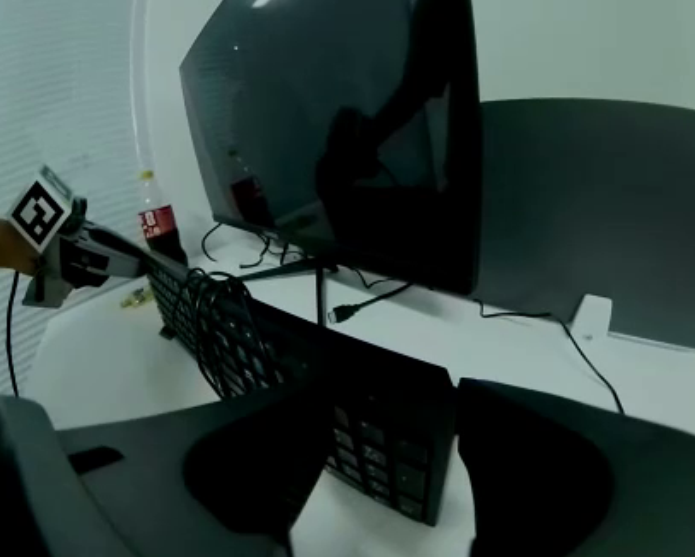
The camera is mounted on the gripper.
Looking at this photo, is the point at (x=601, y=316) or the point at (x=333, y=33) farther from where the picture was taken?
the point at (x=601, y=316)
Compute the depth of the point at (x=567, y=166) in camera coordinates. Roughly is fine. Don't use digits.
seven inches
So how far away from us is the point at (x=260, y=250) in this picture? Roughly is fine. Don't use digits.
twenty-seven inches
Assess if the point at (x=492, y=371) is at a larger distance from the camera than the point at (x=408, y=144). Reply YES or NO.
YES
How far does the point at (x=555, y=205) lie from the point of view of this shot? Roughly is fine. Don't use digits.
eight inches
